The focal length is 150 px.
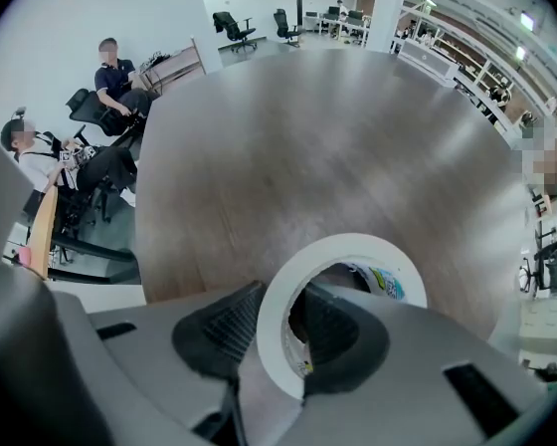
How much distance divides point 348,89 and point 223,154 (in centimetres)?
29.8

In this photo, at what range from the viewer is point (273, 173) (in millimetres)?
175

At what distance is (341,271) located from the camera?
0.125 metres

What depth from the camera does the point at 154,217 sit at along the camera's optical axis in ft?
0.556

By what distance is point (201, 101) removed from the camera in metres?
0.246

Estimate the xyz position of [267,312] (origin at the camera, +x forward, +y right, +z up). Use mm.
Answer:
(93, -8, -59)

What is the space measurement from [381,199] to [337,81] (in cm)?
30.7

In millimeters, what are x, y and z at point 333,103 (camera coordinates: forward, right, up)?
(214, 100, 216)

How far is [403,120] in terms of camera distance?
19.6cm

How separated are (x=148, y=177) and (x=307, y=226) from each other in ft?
0.828

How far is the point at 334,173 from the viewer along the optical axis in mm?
170

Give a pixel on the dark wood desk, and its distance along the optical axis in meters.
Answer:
(312, 136), 0.190 meters

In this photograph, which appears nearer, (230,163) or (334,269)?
(334,269)

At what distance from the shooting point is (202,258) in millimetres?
152

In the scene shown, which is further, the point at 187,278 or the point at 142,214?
the point at 142,214

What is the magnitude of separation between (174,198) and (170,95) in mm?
372

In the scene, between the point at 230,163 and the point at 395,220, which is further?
the point at 230,163

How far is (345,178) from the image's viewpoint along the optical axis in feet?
0.547
